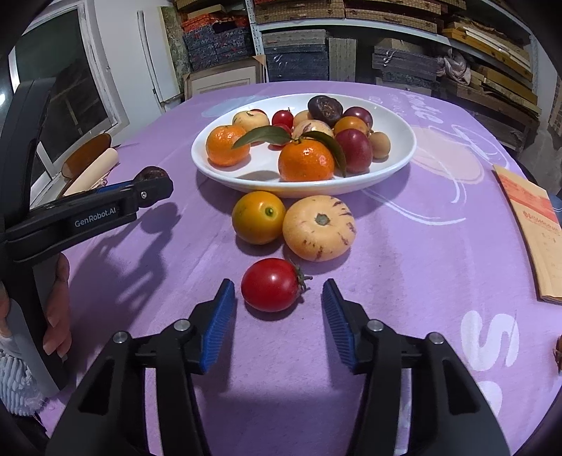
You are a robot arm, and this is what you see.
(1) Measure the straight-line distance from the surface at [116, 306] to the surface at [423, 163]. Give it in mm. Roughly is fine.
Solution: 352 millimetres.
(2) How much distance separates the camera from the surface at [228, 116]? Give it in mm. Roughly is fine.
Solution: 279 millimetres.
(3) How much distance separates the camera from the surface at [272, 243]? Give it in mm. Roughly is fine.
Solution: 160 millimetres.
